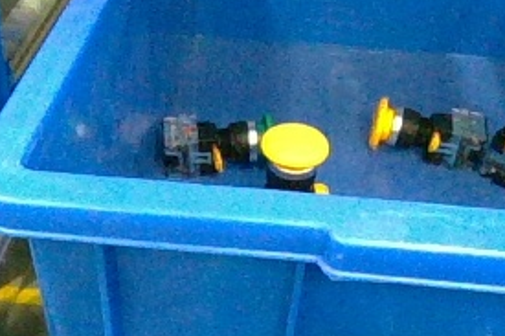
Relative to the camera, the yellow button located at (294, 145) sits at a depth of 431 millimetres.
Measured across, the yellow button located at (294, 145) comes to 40 millimetres.
